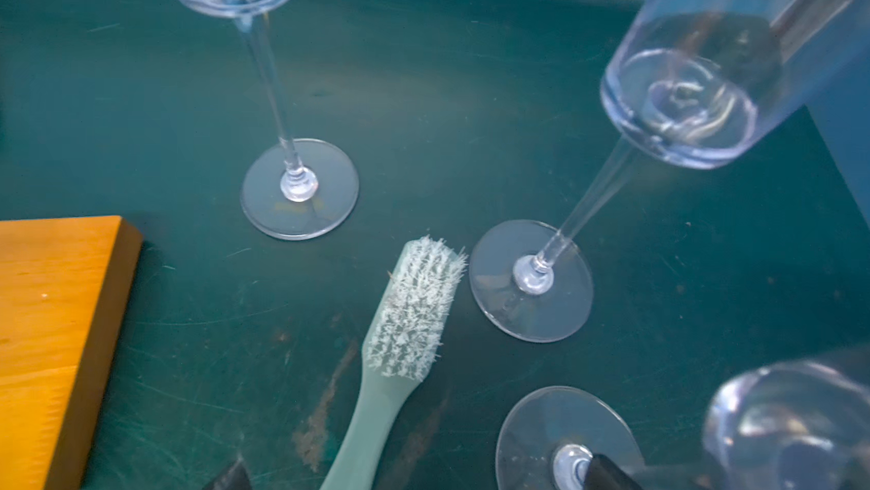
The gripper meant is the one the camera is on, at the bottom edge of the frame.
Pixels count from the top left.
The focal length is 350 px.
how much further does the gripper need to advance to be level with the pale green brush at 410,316 3.3 inches
